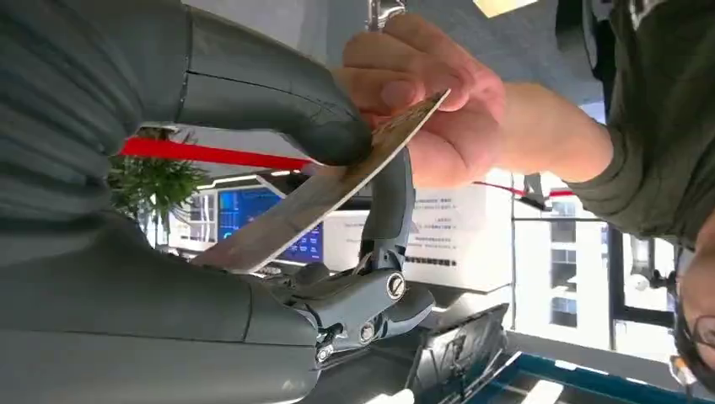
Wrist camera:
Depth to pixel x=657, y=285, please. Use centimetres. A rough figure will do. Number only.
151
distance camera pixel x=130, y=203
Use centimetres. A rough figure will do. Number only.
265
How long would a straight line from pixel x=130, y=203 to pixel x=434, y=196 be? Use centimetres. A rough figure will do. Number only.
387
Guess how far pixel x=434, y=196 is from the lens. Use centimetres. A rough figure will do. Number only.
534
